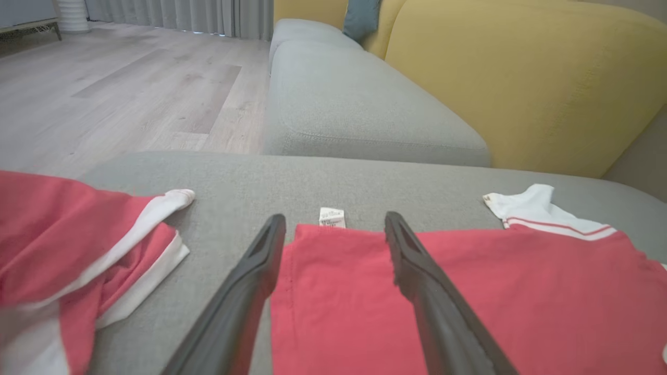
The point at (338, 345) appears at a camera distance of 17.4 cm.
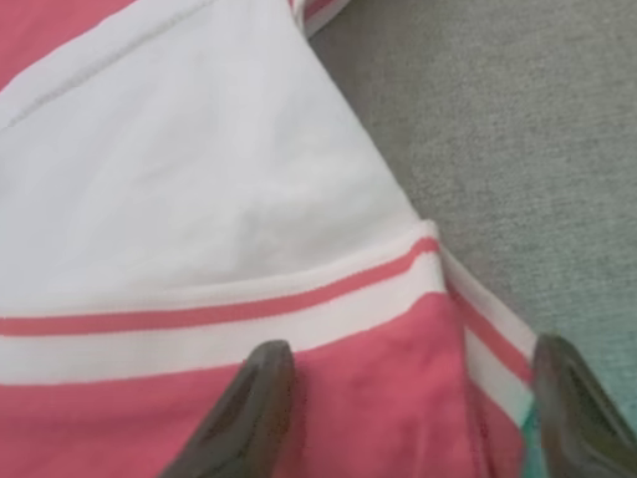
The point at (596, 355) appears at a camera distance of 10.6 cm.
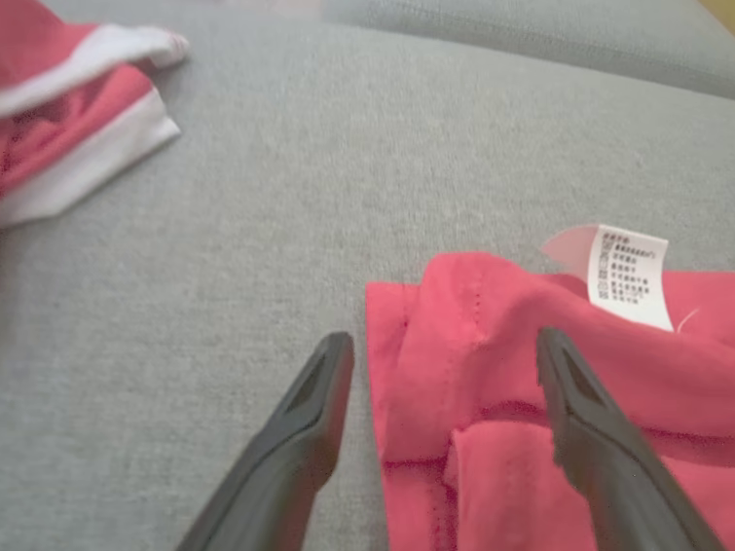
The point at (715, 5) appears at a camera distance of 69.9 cm.
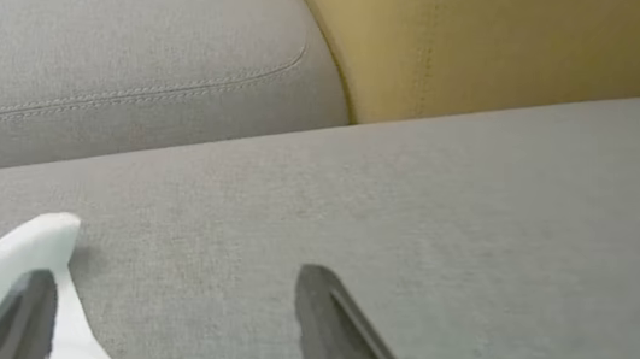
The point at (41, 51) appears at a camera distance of 49.2 cm.
